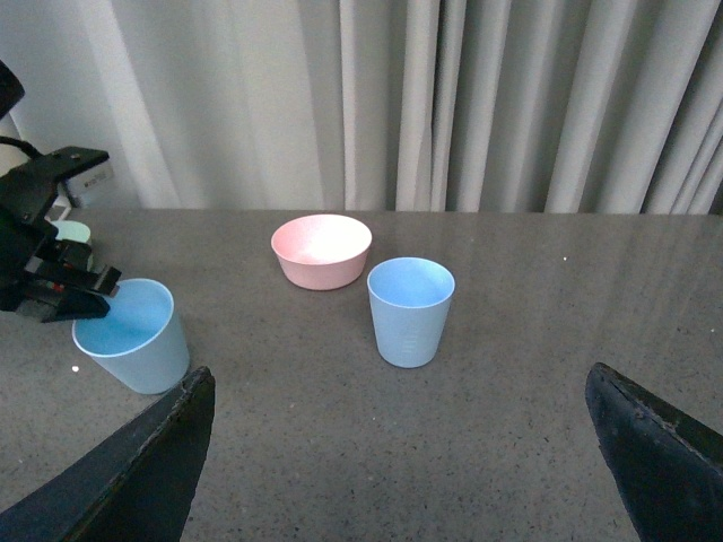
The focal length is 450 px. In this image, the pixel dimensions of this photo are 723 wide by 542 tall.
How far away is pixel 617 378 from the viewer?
91 millimetres

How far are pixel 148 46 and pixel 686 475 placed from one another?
69.8 centimetres

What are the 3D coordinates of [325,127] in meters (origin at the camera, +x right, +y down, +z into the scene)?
(-0.051, -0.211, 0.635)

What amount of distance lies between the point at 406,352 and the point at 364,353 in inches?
1.92

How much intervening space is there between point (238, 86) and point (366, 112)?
0.18 meters

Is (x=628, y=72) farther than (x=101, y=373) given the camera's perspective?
Yes

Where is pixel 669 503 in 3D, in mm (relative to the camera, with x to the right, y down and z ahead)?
(53, 39, 77)

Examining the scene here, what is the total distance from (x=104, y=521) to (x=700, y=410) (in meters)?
0.46

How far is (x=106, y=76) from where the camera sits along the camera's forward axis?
2.005 feet

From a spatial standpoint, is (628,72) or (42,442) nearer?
(42,442)

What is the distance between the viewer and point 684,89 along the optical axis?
22.21 inches

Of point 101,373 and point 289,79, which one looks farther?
point 289,79

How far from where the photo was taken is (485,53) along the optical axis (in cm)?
56.1

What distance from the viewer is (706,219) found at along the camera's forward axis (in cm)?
66.9

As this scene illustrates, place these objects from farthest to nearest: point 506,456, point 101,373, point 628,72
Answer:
1. point 628,72
2. point 101,373
3. point 506,456

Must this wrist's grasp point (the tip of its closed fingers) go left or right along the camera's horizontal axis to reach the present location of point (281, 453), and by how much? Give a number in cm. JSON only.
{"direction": "left", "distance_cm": 7.0}

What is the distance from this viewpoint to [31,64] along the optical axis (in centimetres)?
61.9

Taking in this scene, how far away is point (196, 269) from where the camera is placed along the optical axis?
0.57 metres

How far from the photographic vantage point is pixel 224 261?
58.5cm

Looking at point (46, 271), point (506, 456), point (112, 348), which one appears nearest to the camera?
point (46, 271)

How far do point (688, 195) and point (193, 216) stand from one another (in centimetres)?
74.2

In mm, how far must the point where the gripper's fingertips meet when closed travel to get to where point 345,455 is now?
271

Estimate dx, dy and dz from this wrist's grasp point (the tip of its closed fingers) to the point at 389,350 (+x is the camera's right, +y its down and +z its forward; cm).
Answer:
(1.7, 4.6, 31.5)

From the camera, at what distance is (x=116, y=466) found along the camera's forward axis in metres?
0.07

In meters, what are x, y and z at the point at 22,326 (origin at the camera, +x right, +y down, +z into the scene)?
(-0.364, 0.054, 0.477)

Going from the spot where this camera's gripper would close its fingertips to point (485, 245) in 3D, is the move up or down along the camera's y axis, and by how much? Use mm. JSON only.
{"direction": "up", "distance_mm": 64}

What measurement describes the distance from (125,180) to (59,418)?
1.393 feet
